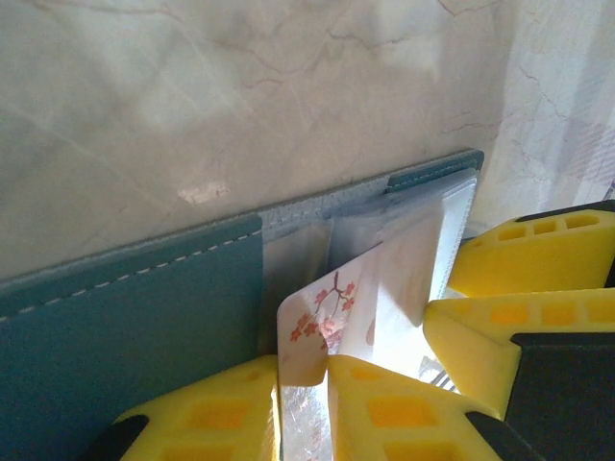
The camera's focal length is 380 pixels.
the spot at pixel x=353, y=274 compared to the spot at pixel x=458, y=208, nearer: The spot at pixel x=353, y=274.
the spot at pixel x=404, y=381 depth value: 0.074 m.
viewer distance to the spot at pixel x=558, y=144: 0.220 m.
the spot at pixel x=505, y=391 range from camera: 0.102 m.
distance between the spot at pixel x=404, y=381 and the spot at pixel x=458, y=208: 0.070 m.
